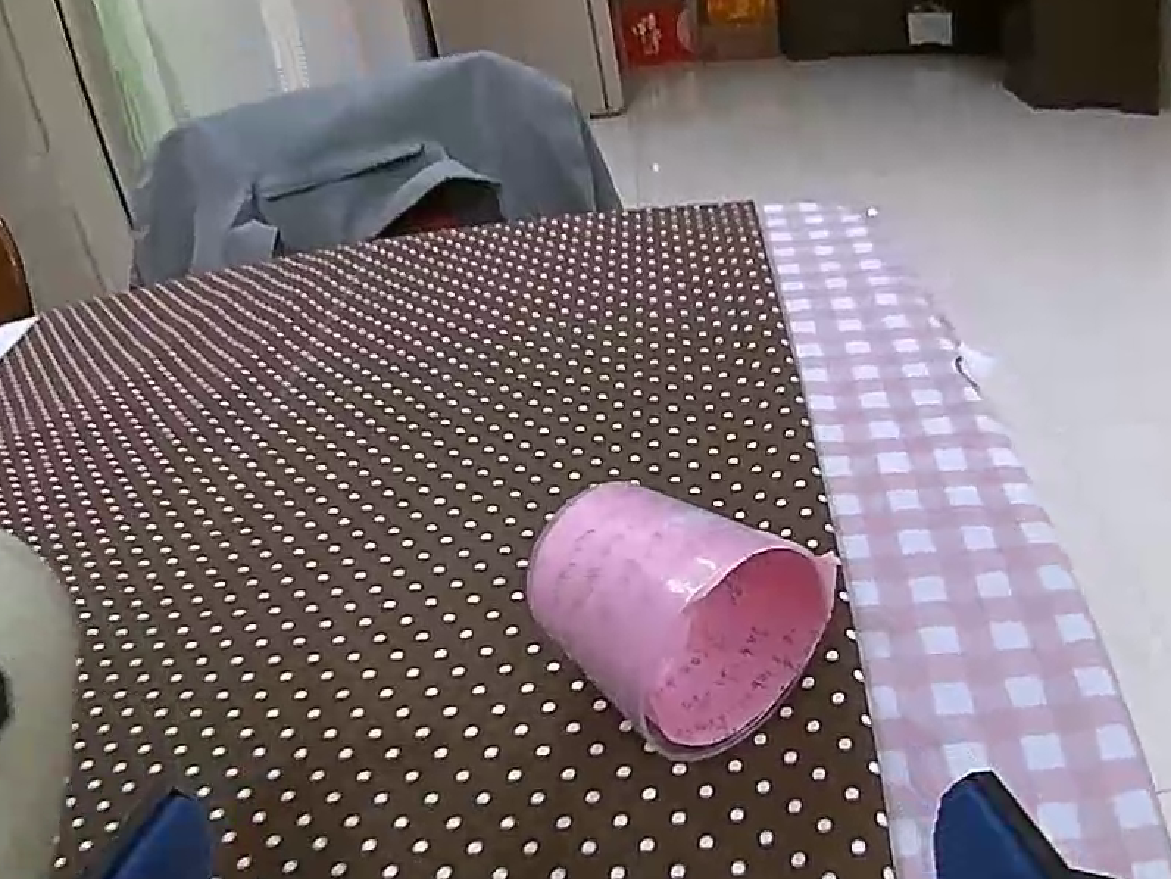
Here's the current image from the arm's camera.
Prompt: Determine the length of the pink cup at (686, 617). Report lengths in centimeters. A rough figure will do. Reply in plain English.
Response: The physical length of the pink cup at (686, 617) comes to roughly 9 centimeters.

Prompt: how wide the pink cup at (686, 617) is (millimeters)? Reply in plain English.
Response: The true width of the pink cup at (686, 617) is 62 millimeters.

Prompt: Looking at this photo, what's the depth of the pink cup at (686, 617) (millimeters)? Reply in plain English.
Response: The range from the camera to the pink cup at (686, 617) is 233 millimeters.

